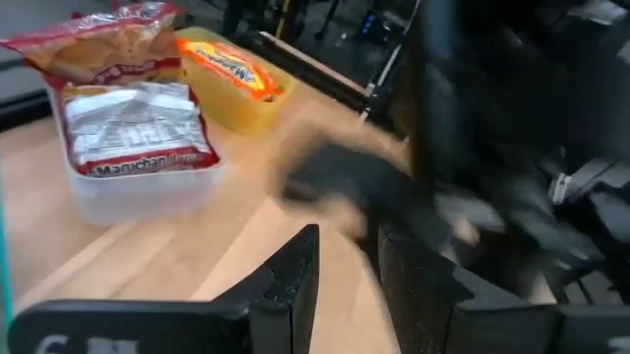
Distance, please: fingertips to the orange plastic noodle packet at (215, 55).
41.0 cm
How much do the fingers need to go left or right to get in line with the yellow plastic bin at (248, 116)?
10.8 cm to the left
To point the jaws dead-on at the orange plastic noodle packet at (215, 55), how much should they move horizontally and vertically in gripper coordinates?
15.4 cm to the left / 6.8 cm up
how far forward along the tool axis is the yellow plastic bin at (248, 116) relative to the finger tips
34.8 cm
